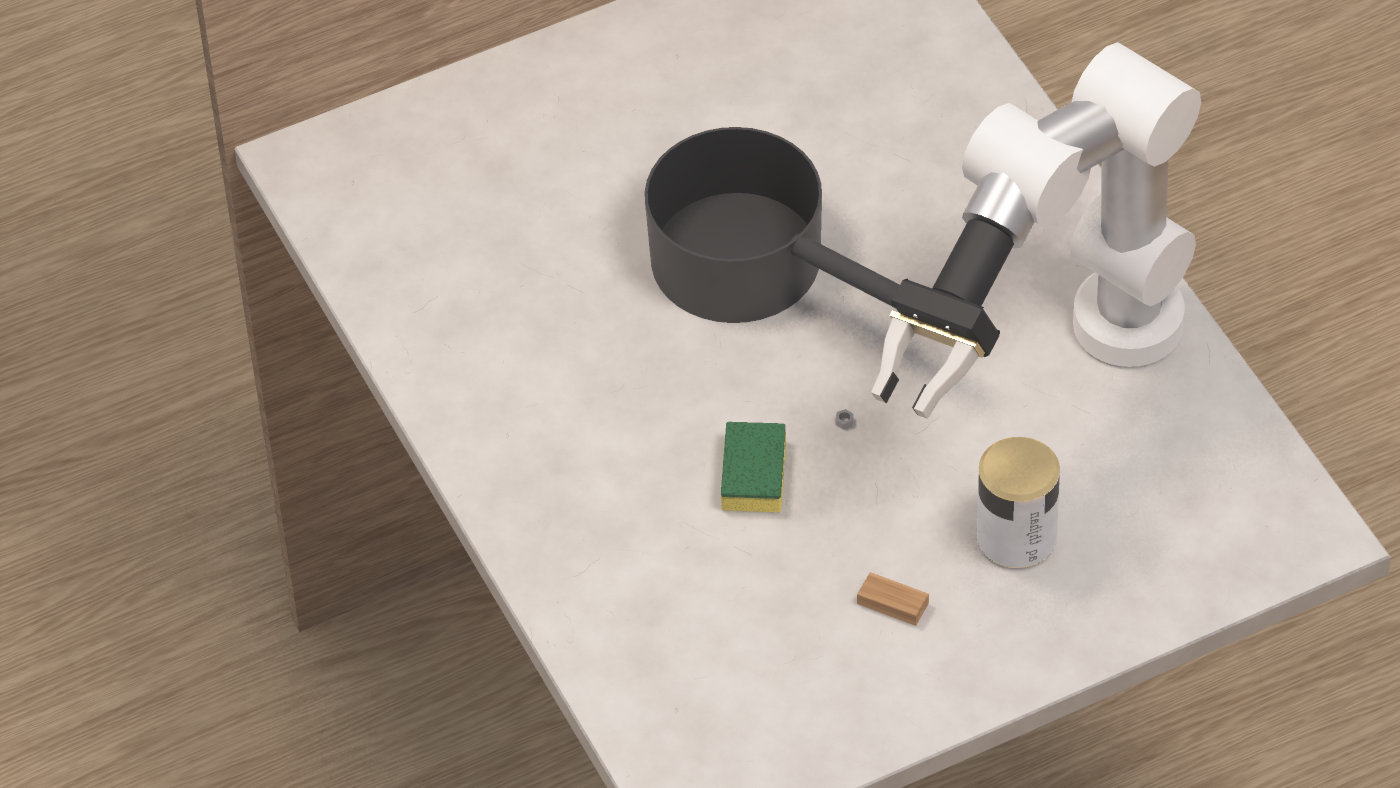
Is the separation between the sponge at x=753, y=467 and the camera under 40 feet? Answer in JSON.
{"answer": true}
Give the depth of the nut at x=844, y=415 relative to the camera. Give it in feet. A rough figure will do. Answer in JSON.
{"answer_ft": 15}
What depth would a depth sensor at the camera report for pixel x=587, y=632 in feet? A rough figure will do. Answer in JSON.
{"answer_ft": 15}
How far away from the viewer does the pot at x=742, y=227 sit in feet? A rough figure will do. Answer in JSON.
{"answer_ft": 16}
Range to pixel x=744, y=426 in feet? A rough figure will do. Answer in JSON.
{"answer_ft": 15}
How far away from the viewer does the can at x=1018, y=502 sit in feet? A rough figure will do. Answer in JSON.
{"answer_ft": 15}
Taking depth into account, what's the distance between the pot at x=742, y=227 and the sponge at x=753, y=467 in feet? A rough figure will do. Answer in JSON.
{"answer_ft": 1}
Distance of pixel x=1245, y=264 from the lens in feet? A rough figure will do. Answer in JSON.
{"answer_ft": 19}
